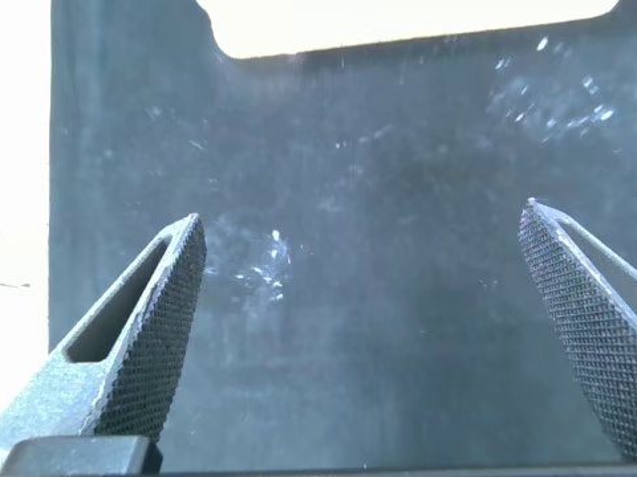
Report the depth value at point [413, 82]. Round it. 41 cm
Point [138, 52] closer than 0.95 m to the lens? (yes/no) Yes
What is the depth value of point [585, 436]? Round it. 34 cm
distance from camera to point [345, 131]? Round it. 40 cm
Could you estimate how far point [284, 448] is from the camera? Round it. 35 cm
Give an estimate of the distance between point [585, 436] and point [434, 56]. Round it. 36 cm
